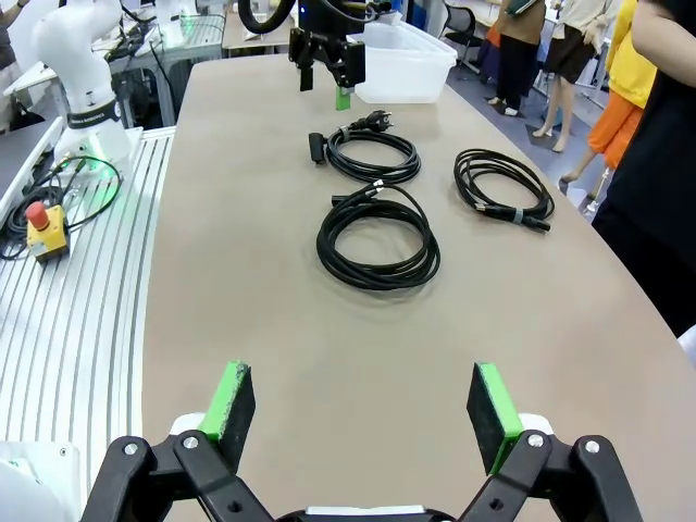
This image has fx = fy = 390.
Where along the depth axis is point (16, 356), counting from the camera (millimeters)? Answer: About 440 millimeters.
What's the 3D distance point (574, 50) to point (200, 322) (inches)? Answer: Close to 117.6 inches.
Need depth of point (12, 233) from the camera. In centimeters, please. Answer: It's 59.4 centimeters away.
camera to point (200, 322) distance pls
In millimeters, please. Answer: 353 millimeters from the camera.
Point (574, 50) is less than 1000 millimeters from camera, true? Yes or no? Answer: No
